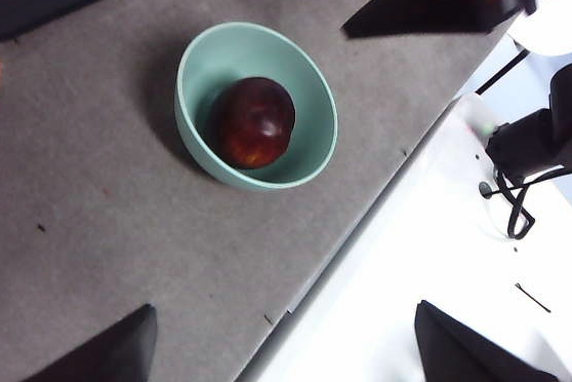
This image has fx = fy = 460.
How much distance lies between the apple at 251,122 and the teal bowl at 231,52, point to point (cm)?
7.0 cm.
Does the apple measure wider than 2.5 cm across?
Yes.
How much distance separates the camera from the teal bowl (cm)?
34.4 cm.
